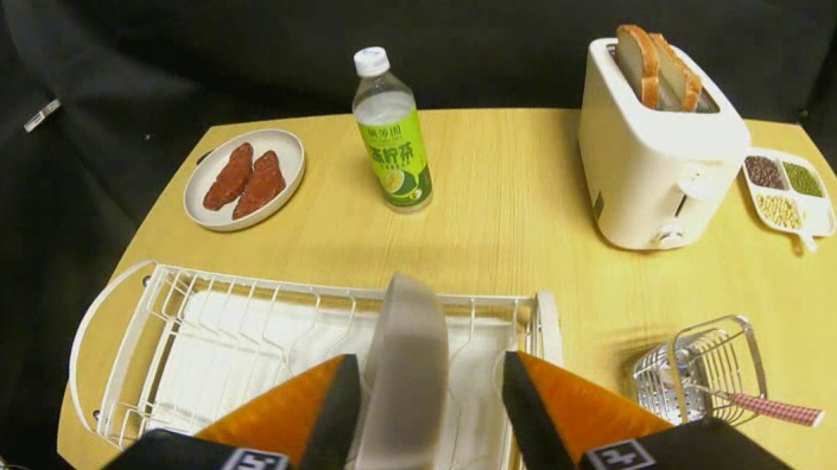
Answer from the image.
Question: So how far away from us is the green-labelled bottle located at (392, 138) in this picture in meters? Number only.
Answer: 0.355

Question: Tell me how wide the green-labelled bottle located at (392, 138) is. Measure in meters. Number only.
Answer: 0.057

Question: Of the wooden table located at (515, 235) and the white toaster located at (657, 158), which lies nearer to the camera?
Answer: white toaster

